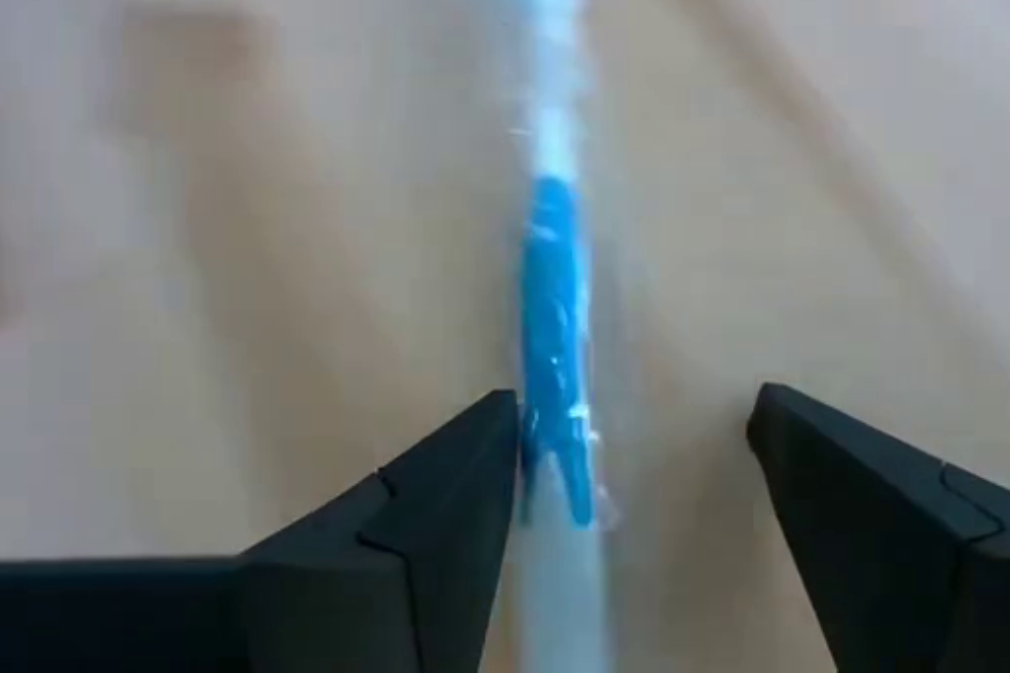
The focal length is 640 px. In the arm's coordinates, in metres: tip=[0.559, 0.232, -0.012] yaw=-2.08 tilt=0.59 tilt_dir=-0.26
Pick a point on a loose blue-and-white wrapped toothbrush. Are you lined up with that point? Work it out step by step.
Loose blue-and-white wrapped toothbrush: at (553, 299)
Spot straight below the gripper: (653, 420)
Error right in the picture ≈ -0.013 m
Error up in the picture ≈ 0.018 m
Picture right, in the arm's axes = (cos(yaw), sin(yaw)) = (cos(-2.08), sin(-2.08)) = (-0.487, -0.873)
Picture up, in the arm's axes = (-sin(yaw), cos(yaw)) = (0.873, -0.487)
Move = error right * picture right + error up * picture up = -0.013 * (-0.487, -0.873) + 0.018 * (0.873, -0.487) = (0.022, 0.003) m
Goal = tip + move = (0.559, 0.232) + (0.022, 0.003) = (0.581, 0.235) m
Distance to move = sqrt(0.022^2 + 0.003^2) = 0.022 m
Lined up (within 0.02 m)? 0.022 >= 0.02, so no
